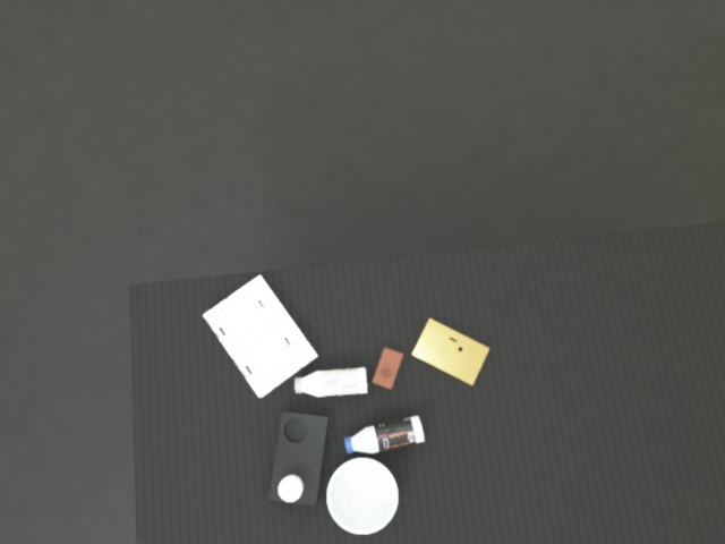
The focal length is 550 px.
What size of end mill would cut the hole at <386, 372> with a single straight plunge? About 2.0 centimetres.
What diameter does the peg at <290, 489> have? About 4.3 centimetres.
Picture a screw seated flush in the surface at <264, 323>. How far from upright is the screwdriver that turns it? About 0°.
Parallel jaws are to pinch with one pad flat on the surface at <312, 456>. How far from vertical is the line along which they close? About 0°.
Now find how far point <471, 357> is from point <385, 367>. About 17.5 centimetres.
